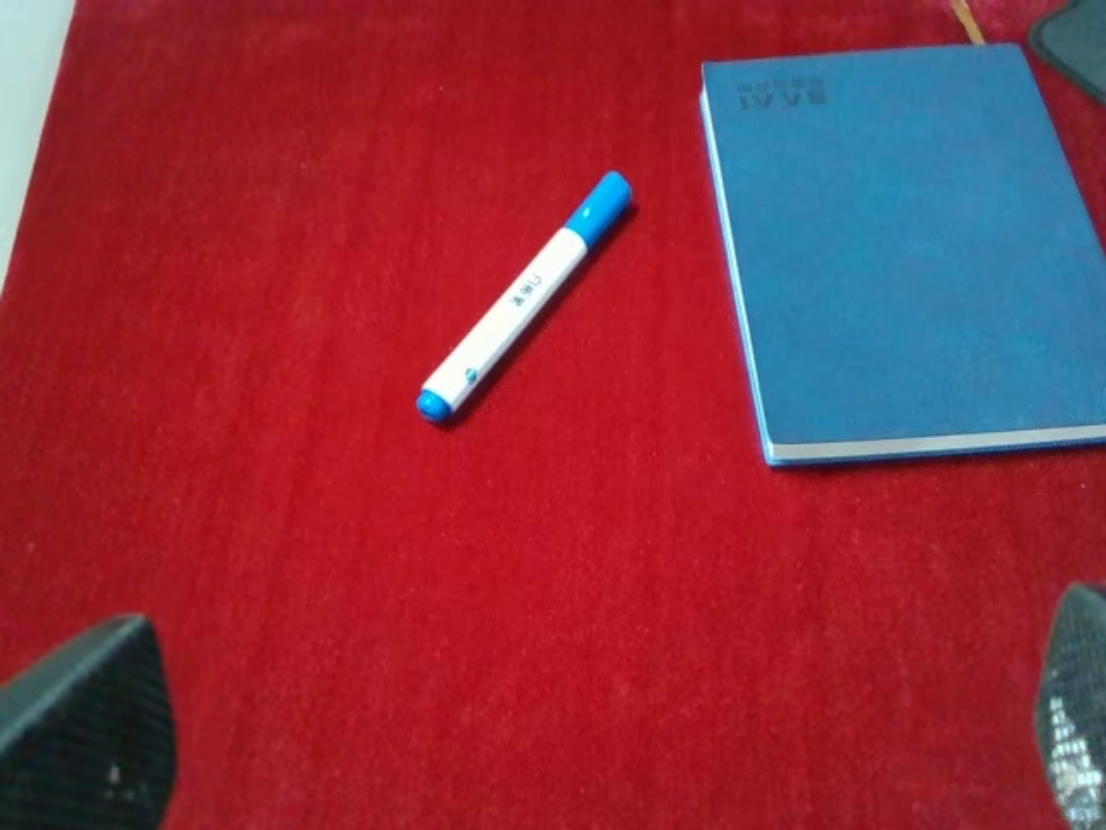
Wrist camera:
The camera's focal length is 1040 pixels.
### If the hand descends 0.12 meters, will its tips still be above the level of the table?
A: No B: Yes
B

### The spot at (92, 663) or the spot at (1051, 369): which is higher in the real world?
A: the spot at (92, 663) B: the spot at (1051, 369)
A

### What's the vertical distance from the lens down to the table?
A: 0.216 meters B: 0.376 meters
B

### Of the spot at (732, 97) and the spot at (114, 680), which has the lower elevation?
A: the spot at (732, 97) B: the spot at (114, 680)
A

